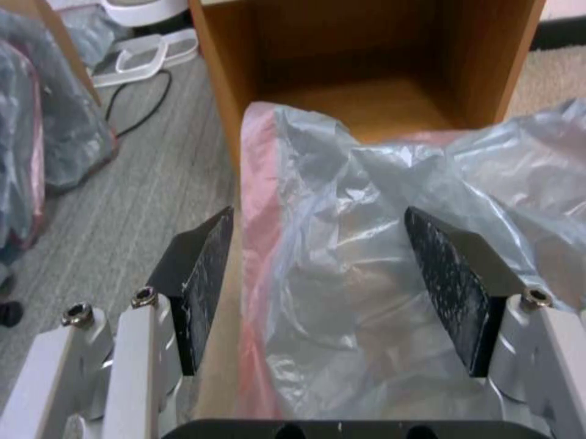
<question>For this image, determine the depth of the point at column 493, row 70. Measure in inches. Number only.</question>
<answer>16.1</answer>
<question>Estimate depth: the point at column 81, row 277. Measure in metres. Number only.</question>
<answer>0.523</answer>
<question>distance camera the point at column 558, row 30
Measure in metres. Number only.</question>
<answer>0.682</answer>
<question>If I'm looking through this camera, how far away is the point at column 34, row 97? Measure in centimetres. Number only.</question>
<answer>56.1</answer>
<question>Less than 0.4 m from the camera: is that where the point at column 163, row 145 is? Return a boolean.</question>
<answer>false</answer>
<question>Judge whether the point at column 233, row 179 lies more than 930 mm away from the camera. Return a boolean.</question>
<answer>false</answer>
